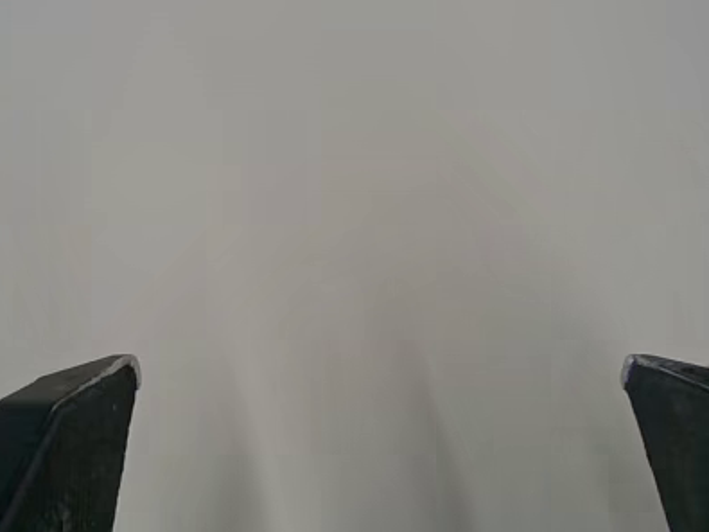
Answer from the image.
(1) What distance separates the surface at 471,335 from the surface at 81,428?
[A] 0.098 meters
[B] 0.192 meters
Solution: A
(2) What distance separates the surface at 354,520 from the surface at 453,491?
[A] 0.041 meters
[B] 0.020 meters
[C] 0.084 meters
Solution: B
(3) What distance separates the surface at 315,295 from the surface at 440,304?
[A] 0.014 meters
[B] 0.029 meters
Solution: B
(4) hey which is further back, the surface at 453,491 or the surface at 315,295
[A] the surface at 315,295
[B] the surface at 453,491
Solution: A
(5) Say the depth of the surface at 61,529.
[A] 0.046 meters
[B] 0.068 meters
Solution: B
